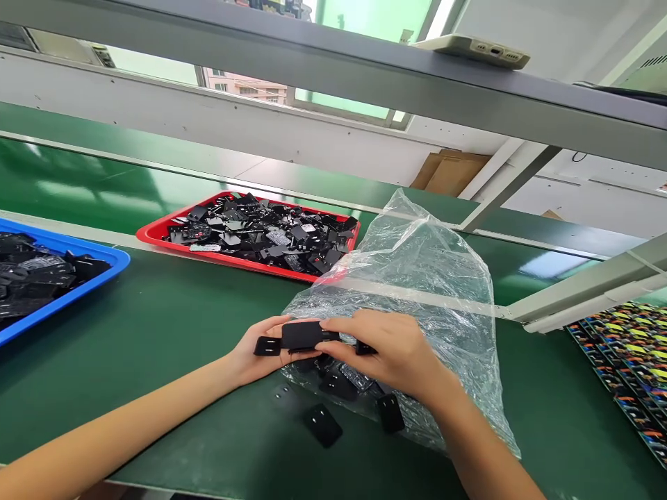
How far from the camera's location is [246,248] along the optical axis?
47.1 centimetres

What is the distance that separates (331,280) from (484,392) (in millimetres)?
313

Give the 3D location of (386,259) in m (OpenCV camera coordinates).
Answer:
(0.105, 0.026, 0.452)

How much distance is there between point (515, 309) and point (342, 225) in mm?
496

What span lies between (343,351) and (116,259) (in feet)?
1.489

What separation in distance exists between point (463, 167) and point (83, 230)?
2.196m

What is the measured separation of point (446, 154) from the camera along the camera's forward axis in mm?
1940

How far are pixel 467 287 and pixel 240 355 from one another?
20.90 inches

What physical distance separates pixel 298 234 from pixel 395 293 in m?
0.275

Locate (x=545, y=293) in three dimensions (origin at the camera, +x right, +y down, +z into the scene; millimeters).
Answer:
(449, 122, 470)

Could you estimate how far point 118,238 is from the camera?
1.522 feet

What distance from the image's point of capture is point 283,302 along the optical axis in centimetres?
46.5

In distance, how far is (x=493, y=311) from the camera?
1.655 feet

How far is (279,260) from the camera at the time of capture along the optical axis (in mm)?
453

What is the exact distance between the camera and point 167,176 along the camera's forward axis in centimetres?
258.0

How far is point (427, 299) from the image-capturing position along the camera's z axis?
492 millimetres

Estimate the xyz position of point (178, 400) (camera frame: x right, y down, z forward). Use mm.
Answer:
(-176, 228, 262)

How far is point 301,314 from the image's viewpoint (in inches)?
14.36
